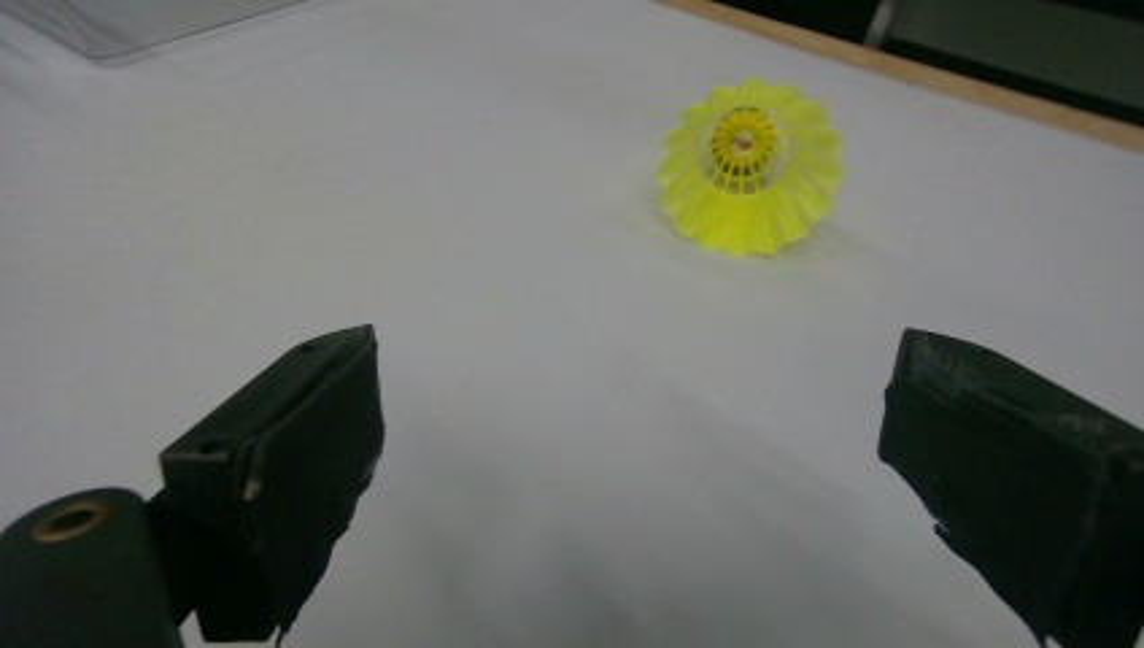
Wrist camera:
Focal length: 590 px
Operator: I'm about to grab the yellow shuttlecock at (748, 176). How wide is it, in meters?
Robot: It's about 0.064m across.
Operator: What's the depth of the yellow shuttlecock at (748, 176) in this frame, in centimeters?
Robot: The camera is 22.0cm from the yellow shuttlecock at (748, 176).
